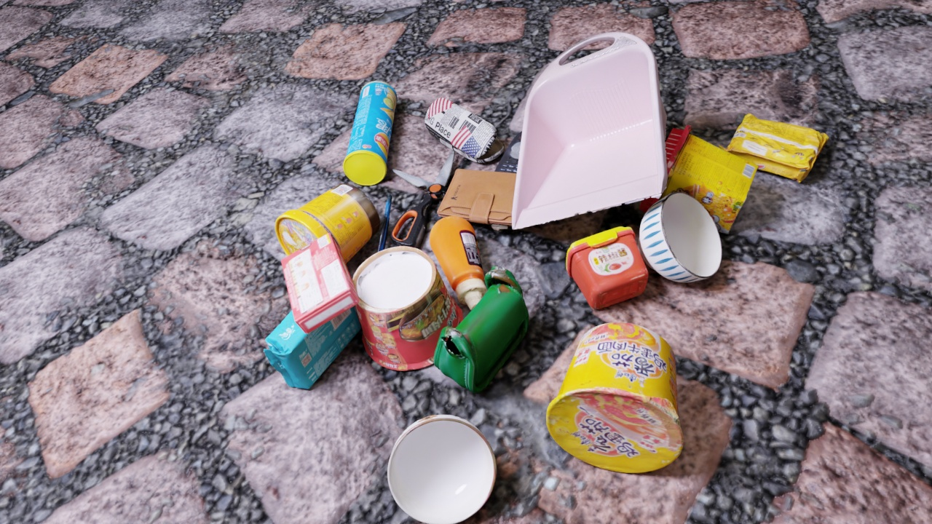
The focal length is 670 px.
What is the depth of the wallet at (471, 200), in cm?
99.6
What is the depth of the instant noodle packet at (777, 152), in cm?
98.0
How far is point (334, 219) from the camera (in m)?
0.92
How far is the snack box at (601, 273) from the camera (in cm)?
86.2
